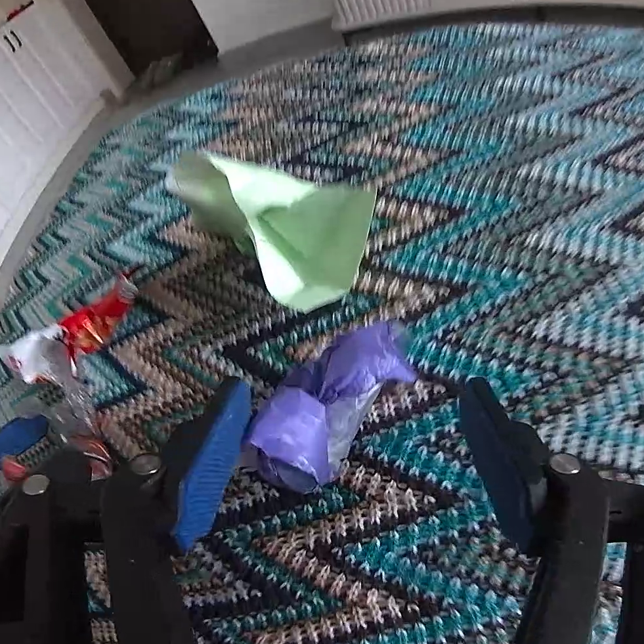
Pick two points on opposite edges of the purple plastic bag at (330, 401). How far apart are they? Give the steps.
Real span ≈ 2.9 cm
Endpoints: (291, 370), (360, 425)
Span in the image = √((360 - 291)² + (425 - 370)²) = 88 px
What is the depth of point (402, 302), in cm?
16.3
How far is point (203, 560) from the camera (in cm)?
12.5
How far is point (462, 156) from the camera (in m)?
0.197
